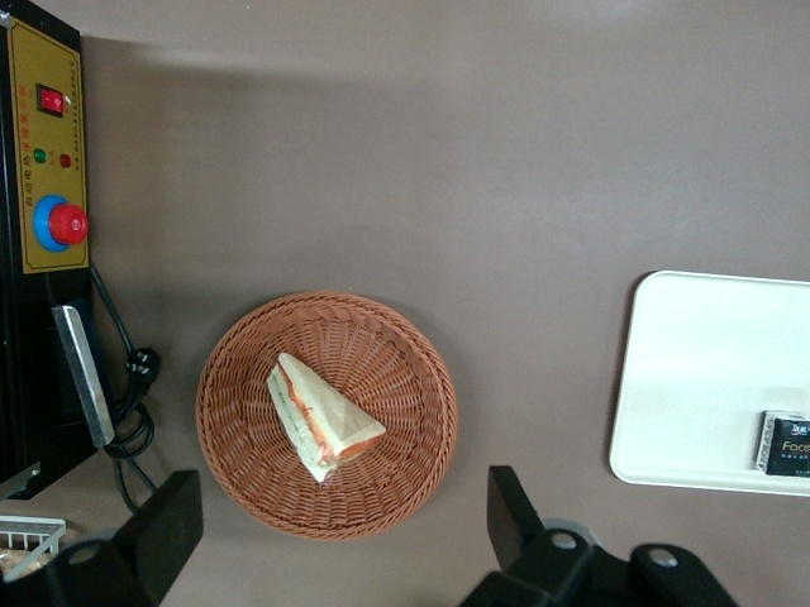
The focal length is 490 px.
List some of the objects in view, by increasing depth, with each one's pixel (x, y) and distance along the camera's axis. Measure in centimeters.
wrapped sandwich: [327, 430]; 49.3 cm
brown wicker basket: [366, 349]; 57.6 cm
small black box: [785, 443]; 58.0 cm
white tray: [706, 355]; 58.3 cm
white plastic basket: [37, 536]; 60.3 cm

